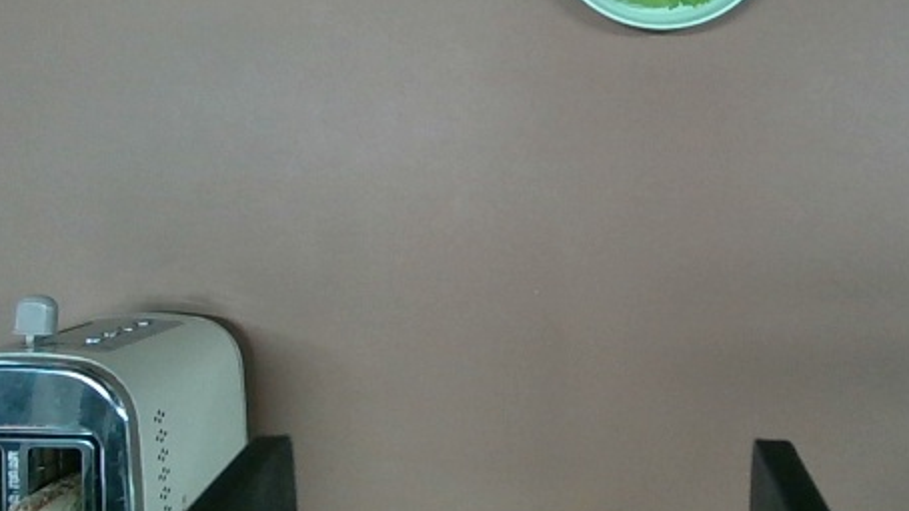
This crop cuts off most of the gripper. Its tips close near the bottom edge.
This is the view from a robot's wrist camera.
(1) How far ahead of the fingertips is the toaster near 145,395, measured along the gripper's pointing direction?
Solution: 13.4 inches
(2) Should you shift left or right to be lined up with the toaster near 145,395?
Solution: left
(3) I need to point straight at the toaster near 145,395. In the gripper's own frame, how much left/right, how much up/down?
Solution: 10.8 inches to the left, then 4.1 inches down
